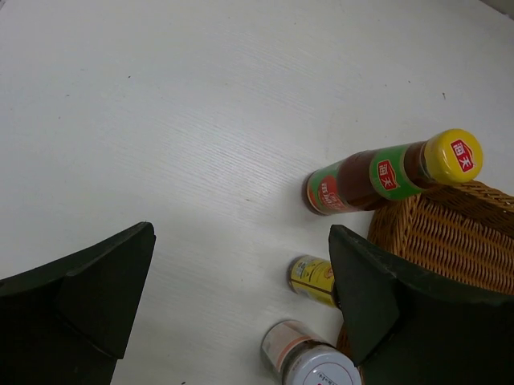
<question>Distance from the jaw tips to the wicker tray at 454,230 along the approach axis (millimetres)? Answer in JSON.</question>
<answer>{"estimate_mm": 134}</answer>
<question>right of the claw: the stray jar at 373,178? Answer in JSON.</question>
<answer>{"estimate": true}</answer>
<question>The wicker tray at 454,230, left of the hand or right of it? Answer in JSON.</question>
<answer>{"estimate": "right"}</answer>
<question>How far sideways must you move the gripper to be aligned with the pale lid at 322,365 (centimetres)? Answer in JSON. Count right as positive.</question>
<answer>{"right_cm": 6}</answer>
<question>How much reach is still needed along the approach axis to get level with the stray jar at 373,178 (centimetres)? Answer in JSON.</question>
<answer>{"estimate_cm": 8}</answer>
